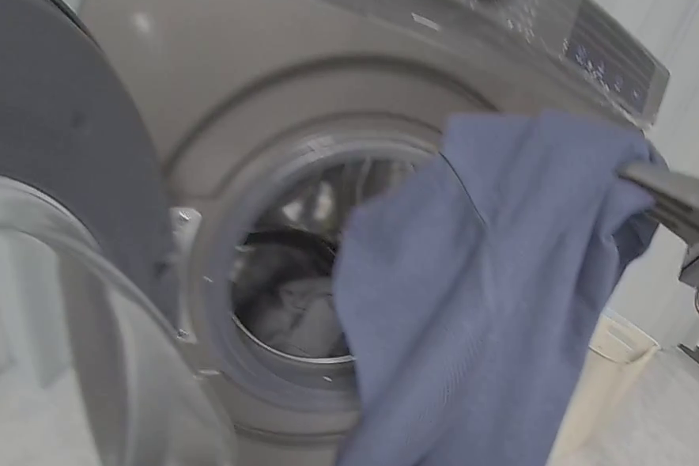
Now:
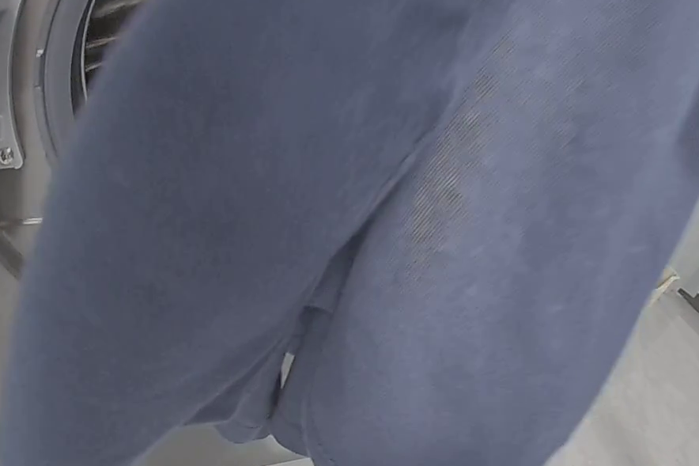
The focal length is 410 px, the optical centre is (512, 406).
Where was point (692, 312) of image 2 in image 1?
[694, 365]
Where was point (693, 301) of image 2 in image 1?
[693, 354]
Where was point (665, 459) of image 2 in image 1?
out of view
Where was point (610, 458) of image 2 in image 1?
out of view
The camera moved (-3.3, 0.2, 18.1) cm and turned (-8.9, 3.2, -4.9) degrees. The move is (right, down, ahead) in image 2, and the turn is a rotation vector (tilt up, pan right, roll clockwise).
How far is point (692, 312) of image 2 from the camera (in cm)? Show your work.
Match in image 1: (694, 365)
Lens distortion: too large to triangulate
Estimated depth: about 232.1 cm
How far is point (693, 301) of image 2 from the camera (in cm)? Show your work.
Match in image 1: (693, 354)
Lens distortion: too large to triangulate
Estimated depth: about 239.9 cm
